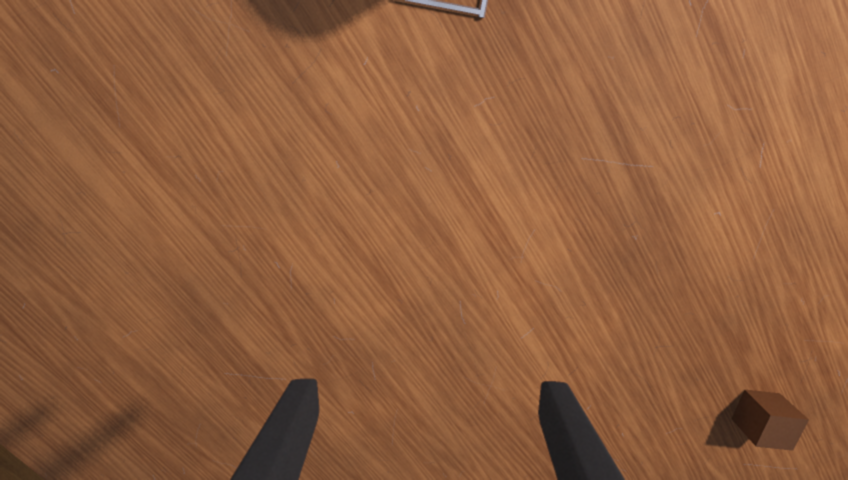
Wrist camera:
To get my fingers lined up with the block, which way and how far do I move sideways in cm? Round it.
Answer: right by 24 cm
Is the surface at column 323, row 141 within 3 cm of the gripper's line of approach?
Answer: no
Calculate the gripper-frame translation, excluding approach, that aligns the gripper with the hex key. Use cm. Round it.
Answer: right by 1 cm / up by 10 cm
Does the hand's line of travel pass the surface at column 365, row 174 at a distance of 2.6 cm or less?
Answer: no
Please say distance from gripper finger tip until the surface at column 675, row 140. Use cm. Round it.
Answer: 27 cm
How much does the wrist need to advance for the fingertips to be even with the hex key in cm? Round it.
Answer: 21 cm
What forward advance puts the fingertips level with the block in cm? Round it.
Answer: 19 cm
Is moving up or moving down in the wrist cam view what aims the gripper at the block?
Answer: down
